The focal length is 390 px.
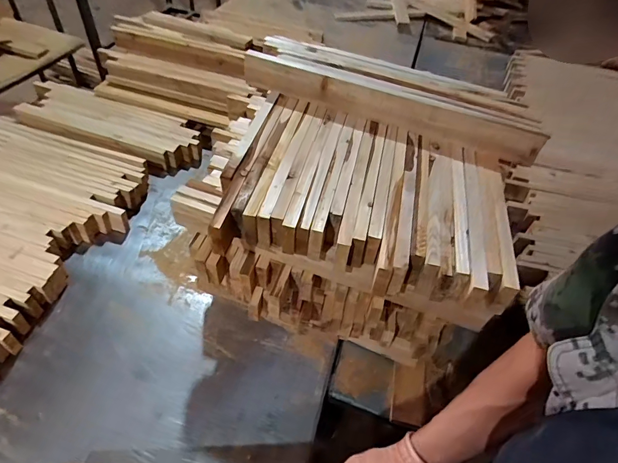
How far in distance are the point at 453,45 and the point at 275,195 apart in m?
1.779

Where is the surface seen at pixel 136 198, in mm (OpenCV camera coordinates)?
(-432, -82, 981)

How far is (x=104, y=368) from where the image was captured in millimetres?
718

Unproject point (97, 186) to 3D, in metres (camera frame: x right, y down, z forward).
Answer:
(-0.510, -0.109, 0.943)

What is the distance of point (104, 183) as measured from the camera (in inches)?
37.50

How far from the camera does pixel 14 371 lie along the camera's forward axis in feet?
2.303

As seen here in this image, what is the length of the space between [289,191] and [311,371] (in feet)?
1.226

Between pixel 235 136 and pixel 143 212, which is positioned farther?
pixel 143 212

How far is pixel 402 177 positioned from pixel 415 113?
143mm

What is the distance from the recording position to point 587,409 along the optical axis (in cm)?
27.6

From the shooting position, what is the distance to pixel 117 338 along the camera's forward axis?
2.488 ft

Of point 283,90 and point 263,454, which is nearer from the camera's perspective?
point 263,454

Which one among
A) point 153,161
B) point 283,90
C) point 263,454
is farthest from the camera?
point 153,161

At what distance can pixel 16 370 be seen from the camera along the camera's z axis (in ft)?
2.307

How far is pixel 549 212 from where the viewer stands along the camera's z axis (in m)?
1.077

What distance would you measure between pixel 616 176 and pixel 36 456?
1.619 m

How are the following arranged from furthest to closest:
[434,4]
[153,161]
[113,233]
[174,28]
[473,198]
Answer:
1. [434,4]
2. [174,28]
3. [153,161]
4. [113,233]
5. [473,198]

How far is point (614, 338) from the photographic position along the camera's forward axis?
0.874 ft

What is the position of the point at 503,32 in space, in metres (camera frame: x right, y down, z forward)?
(1.040, -1.069, 2.093)

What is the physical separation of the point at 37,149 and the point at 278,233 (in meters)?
0.843

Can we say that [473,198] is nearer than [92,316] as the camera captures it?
Yes

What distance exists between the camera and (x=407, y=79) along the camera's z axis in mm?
697

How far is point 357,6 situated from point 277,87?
1629mm
